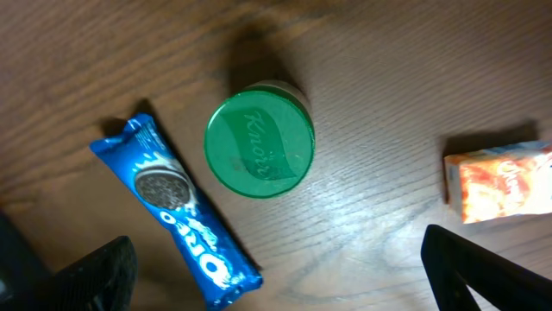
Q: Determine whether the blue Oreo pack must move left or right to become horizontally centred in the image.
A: Right
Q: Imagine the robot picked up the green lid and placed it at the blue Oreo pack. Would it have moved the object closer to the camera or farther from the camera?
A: Farther
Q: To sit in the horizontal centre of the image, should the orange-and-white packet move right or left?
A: Left
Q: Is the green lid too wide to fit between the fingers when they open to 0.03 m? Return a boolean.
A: True
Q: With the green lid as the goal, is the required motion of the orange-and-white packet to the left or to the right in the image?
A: Left
